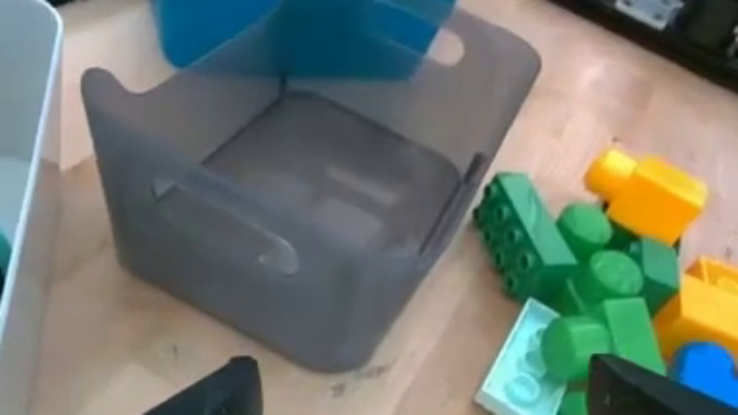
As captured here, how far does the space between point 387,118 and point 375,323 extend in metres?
0.188

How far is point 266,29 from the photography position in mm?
329

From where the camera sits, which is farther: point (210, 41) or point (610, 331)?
point (210, 41)

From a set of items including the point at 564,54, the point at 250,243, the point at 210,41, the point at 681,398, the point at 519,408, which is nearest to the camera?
the point at 681,398

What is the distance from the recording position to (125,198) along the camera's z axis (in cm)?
22.3

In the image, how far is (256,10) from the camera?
349mm

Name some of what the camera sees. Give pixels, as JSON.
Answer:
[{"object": "dark bin", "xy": [302, 204]}]

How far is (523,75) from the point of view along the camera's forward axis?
32.6 centimetres

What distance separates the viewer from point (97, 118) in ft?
0.676

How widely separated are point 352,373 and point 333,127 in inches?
6.56

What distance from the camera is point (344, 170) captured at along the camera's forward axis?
34.5cm

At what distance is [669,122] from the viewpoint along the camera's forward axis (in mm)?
497

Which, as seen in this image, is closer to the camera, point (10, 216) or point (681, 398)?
point (681, 398)

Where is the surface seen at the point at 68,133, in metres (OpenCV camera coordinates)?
(-0.148, -0.036, 0.308)

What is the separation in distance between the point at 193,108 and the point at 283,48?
8.4 cm

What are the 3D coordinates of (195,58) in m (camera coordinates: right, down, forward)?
(-0.101, -0.085, 0.368)

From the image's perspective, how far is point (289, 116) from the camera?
366 millimetres

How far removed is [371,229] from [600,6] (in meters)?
0.405
